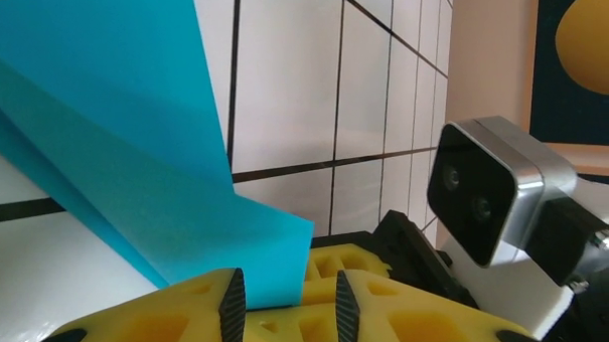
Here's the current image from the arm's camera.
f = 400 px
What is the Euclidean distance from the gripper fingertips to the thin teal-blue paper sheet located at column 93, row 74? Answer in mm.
73

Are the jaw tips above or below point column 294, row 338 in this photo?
above

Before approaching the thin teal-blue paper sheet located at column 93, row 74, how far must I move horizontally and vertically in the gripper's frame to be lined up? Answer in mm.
left: 51 / up: 43

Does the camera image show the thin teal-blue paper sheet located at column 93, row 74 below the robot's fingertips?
no

